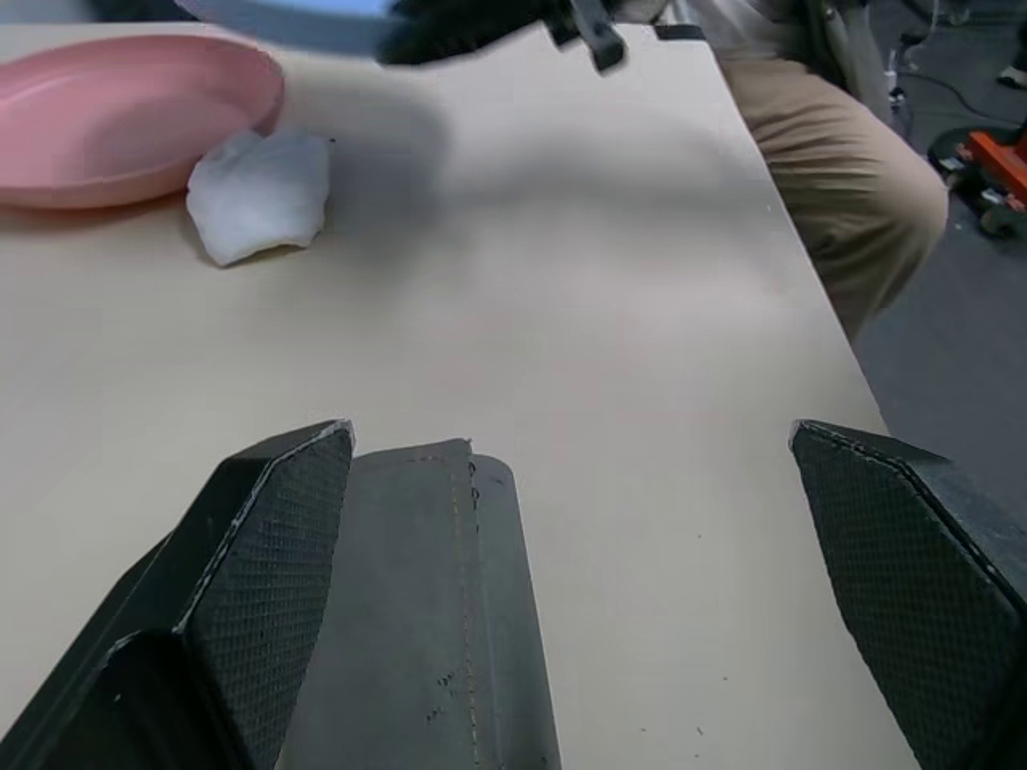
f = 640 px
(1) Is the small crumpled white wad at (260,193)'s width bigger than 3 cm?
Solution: yes
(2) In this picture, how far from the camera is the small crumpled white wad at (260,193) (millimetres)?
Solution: 307 mm
